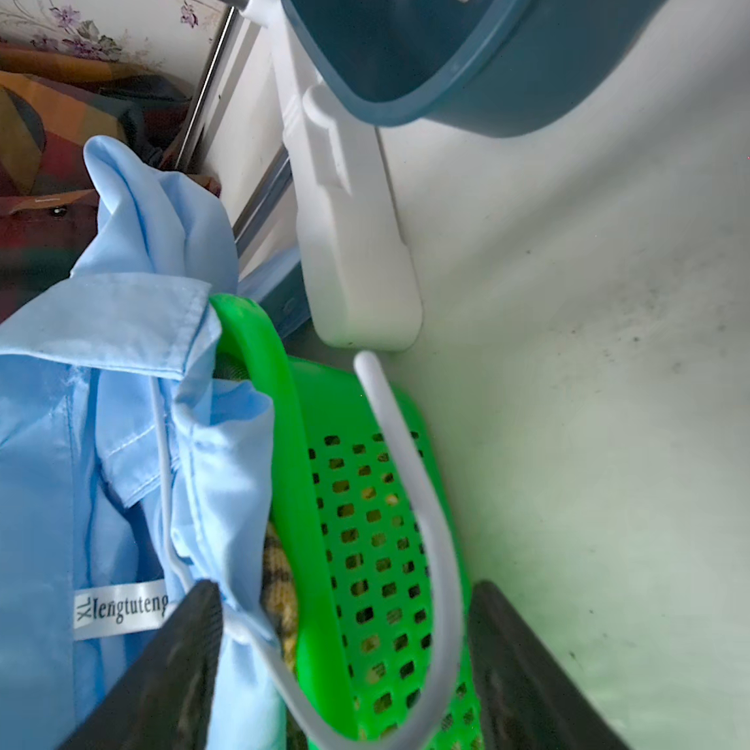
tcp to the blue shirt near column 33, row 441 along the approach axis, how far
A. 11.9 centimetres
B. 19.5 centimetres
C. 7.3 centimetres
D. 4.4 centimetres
A.

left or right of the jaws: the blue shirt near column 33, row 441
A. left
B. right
A.

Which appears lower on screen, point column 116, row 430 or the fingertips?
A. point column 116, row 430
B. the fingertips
B.

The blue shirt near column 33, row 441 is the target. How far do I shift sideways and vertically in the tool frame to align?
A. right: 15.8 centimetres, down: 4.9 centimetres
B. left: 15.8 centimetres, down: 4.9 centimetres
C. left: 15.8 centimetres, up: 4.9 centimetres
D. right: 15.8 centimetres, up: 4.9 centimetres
B.

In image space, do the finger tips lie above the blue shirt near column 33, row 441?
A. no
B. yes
A.

